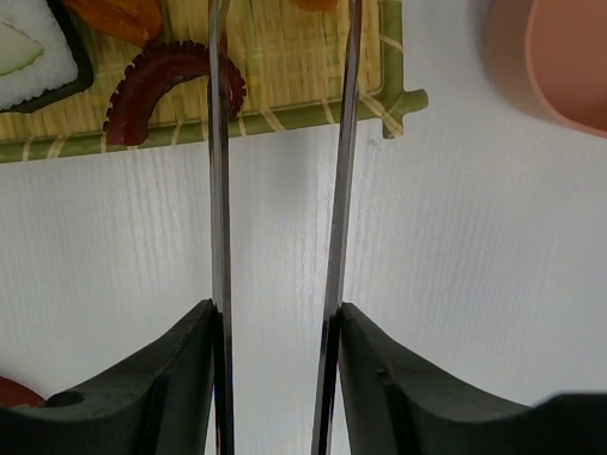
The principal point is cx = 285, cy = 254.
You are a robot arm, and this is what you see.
Measured from the gripper fingertips, where does the sushi roll sit? Use centimetres and the camera axes x right, y down, z forward, and give x, y, z.
(-9.9, -9.9, 2.1)
